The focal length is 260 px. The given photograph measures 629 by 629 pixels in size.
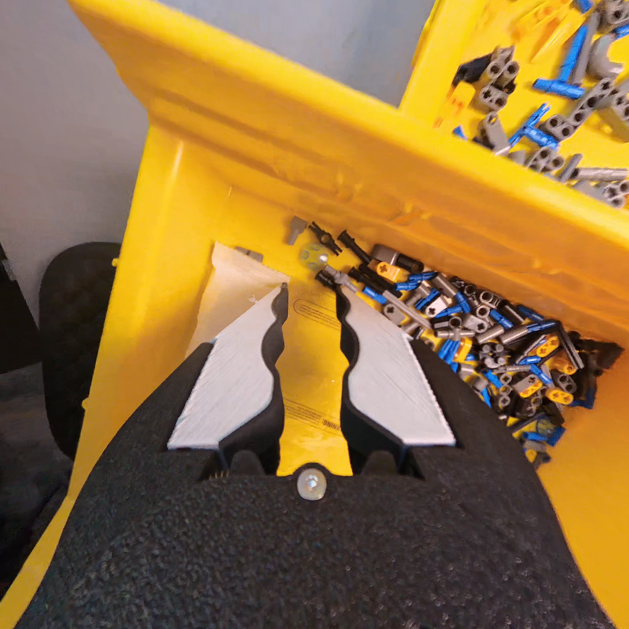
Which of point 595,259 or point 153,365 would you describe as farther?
point 153,365

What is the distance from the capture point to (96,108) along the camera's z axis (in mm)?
168

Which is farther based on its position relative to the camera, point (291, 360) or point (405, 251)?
point (291, 360)

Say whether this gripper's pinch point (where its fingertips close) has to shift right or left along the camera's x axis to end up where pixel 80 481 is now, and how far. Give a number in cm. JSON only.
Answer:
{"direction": "left", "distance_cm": 12.5}

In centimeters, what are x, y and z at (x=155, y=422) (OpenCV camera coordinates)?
(-4.0, 2.8, 6.7)

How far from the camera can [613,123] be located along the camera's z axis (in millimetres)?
136

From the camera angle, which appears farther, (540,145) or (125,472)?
(540,145)

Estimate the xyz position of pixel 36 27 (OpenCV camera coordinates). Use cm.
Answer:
(-17.0, -17.5, 16.1)

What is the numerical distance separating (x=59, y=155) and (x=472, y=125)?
0.857ft

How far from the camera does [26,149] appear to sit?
0.581 ft

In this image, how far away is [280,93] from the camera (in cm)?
5.6

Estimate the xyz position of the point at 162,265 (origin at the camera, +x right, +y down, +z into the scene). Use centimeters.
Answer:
(-6.9, -2.2, 12.0)

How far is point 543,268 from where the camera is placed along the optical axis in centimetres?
9.0

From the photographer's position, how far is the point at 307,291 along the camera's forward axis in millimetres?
163

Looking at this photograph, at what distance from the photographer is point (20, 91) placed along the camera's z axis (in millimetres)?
169

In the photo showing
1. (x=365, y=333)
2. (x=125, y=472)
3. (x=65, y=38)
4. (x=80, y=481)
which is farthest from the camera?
(x=65, y=38)

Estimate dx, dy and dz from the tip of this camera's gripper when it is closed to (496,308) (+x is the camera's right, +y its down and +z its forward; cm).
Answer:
(11.0, 1.1, 0.7)

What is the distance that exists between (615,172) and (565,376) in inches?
4.65

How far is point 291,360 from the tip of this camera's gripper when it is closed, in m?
0.051

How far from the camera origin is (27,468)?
3.712 ft

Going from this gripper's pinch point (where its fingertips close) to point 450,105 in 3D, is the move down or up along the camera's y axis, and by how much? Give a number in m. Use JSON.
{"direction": "up", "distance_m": 0.101}

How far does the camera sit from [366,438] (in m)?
0.070

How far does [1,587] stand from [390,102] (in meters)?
2.035

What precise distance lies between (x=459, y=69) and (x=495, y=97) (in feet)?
0.079

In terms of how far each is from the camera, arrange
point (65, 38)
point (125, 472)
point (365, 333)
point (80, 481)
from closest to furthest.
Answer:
point (125, 472) < point (365, 333) < point (80, 481) < point (65, 38)
